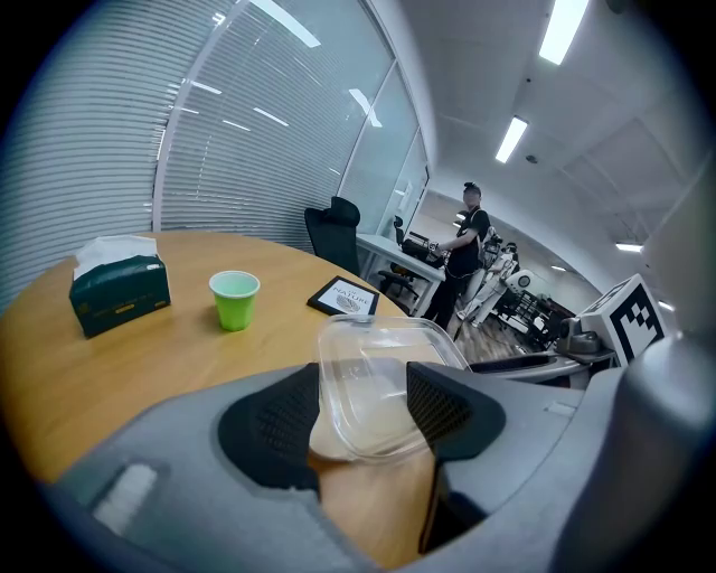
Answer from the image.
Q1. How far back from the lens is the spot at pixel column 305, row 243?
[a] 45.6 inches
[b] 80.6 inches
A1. a

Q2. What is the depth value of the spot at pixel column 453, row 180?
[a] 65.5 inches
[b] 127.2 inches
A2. b

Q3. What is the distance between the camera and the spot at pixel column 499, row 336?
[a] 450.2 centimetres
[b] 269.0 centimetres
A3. b

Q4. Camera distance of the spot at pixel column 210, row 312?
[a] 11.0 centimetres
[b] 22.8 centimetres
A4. b

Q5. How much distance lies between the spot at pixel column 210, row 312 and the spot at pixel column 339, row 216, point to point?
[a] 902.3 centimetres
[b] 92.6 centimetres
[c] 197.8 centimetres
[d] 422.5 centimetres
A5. b

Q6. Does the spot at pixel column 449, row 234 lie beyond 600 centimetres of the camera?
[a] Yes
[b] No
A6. b

